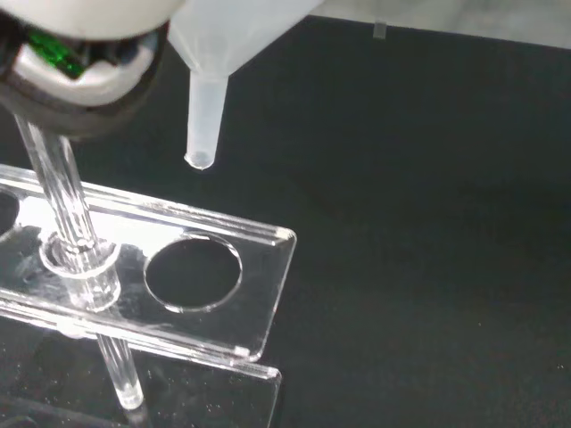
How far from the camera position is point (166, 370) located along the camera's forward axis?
0.412 m

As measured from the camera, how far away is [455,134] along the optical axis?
0.633m

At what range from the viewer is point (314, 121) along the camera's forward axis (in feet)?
2.075

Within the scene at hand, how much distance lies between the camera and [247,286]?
253 mm

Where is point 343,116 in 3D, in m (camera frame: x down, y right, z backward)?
(-0.117, 0.066, -0.644)

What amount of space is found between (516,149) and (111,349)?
0.490 metres

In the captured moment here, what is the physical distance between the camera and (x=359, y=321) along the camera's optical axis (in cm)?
45.3

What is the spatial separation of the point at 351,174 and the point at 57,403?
13.58 inches

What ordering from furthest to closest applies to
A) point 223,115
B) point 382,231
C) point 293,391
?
point 223,115 > point 382,231 > point 293,391

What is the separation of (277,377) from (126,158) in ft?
0.950

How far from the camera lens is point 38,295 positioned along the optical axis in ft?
0.812

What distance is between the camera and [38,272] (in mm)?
254

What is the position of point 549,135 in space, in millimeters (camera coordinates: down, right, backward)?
(-93, 304, -642)

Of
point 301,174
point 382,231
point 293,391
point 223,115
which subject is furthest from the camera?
point 223,115

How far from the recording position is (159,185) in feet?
1.796

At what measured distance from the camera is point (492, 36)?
2.622ft

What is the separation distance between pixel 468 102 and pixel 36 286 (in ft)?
1.877

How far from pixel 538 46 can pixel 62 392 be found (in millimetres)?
743

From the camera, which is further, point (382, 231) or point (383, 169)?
point (383, 169)

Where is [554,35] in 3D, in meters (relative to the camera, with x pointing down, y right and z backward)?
(-0.257, 0.380, -0.785)

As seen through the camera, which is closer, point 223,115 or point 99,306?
point 99,306

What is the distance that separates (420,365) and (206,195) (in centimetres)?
25.6

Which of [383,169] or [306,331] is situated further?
[383,169]
